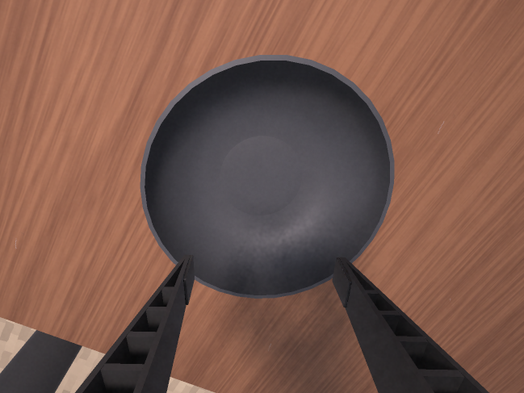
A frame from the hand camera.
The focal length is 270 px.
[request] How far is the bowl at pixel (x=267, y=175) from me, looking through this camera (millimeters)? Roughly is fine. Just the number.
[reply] 228
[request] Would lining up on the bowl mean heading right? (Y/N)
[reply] Y
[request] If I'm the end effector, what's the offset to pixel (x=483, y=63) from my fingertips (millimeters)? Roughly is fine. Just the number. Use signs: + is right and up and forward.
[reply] (+176, +87, +140)
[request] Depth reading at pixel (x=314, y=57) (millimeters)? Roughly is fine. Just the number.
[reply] 203
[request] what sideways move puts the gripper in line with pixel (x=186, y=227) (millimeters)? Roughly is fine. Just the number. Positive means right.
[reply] -55
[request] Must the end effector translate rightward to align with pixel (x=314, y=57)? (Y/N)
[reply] Y
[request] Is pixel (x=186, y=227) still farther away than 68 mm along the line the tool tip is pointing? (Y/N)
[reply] Y
